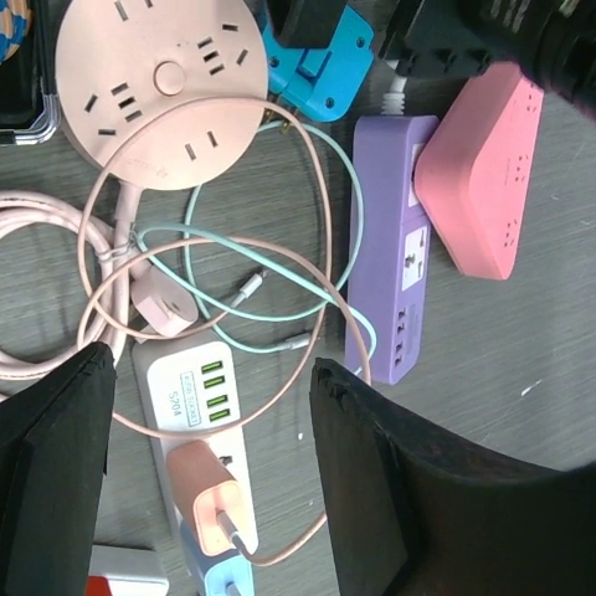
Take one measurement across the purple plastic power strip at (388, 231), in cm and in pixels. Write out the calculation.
Actual span ≈ 16.2 cm
Edge pixels: (379, 382), (396, 117)
Span in pixels = √((396 - 379)² + (382 - 117)²) = 266 px
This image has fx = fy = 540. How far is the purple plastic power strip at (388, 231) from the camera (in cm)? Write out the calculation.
Depth = focal length · actual span / span in pixels = 540 · 16.2 / 266 = 32.9 cm
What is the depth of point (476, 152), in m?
0.30
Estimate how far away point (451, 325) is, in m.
0.41
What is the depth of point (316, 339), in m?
0.36
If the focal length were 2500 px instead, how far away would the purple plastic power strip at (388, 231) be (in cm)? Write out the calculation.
Depth = focal length · actual span / span in pixels = 2500 · 16.2 / 266 = 152.3 cm
